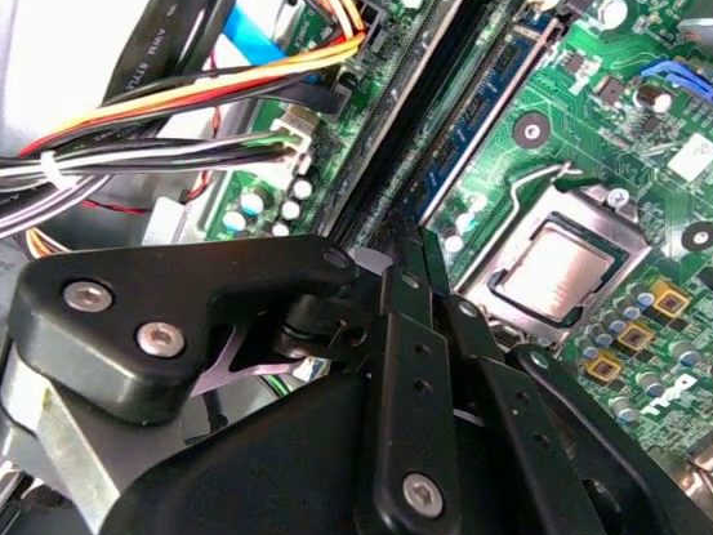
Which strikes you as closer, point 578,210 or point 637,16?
point 637,16

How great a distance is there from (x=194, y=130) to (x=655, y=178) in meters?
0.162

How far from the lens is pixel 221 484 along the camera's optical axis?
61mm

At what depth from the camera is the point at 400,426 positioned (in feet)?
0.241

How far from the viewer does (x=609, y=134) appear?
164mm

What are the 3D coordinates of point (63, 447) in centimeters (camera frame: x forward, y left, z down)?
(7.2, 4.1, 2.5)

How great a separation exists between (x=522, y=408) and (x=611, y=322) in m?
0.121

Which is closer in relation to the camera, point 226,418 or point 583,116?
point 583,116

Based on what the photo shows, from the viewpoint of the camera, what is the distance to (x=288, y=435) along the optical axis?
0.238 ft

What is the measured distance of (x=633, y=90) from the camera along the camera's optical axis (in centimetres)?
15.7

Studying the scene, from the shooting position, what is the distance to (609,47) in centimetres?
15.2

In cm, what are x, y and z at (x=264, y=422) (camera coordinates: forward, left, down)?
(7.3, 1.3, 2.2)

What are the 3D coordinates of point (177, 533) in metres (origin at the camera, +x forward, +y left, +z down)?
(0.054, 0.019, 0.028)

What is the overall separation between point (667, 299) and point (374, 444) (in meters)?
0.162

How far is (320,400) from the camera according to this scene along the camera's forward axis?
8.2cm

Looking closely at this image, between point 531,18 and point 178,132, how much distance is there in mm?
124

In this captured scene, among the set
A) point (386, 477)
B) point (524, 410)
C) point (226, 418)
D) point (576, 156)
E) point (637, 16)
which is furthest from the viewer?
point (226, 418)

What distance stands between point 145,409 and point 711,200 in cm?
18.7

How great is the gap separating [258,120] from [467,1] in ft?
0.246

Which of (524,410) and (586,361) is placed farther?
(586,361)

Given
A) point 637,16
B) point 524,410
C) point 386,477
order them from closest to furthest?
point 386,477 → point 524,410 → point 637,16

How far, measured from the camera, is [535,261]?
0.182 meters

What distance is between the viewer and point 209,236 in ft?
0.649
